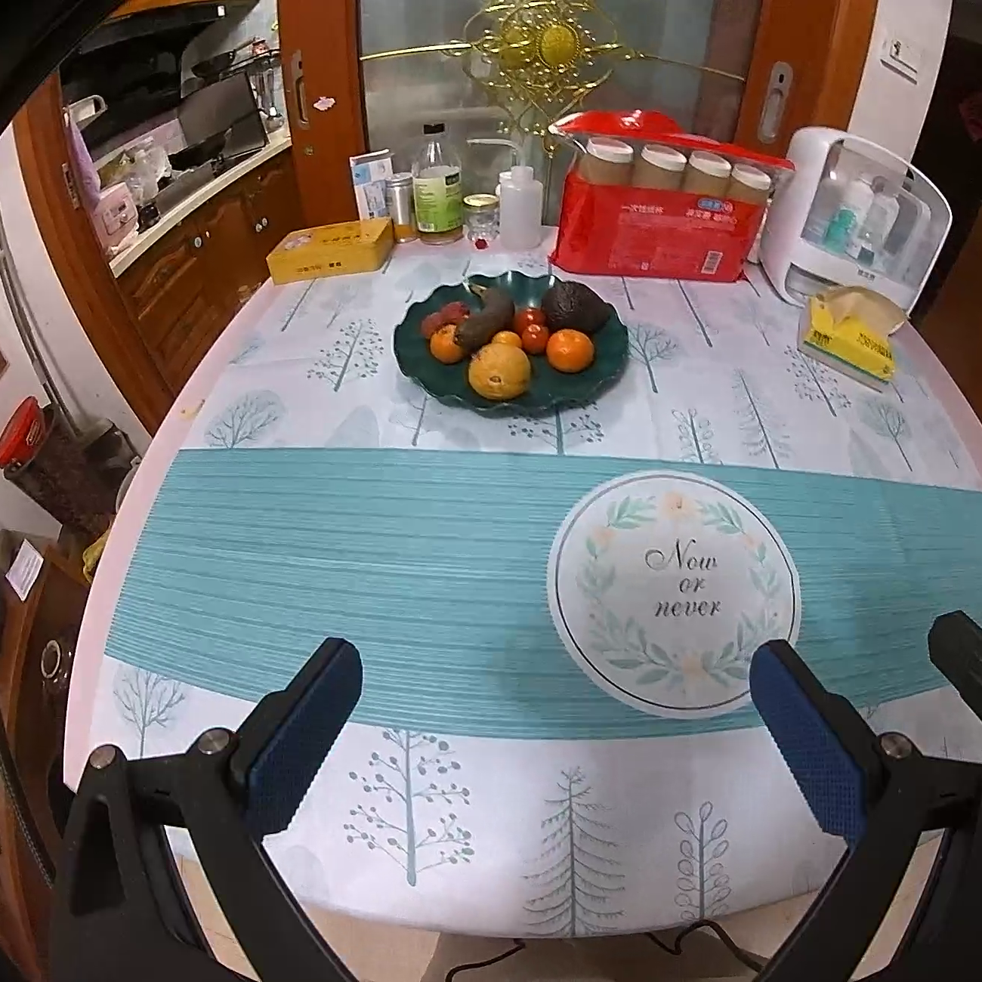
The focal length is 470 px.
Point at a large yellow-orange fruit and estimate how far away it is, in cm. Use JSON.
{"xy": [499, 371], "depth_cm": 38.7}
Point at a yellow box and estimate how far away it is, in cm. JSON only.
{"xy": [328, 250], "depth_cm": 52.9}
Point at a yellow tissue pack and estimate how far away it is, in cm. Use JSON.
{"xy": [851, 336], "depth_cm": 47.0}
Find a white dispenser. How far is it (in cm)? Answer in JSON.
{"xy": [855, 220], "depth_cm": 49.6}
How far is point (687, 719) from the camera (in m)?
0.281
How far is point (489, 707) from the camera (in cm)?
28.0
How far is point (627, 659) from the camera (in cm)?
30.3
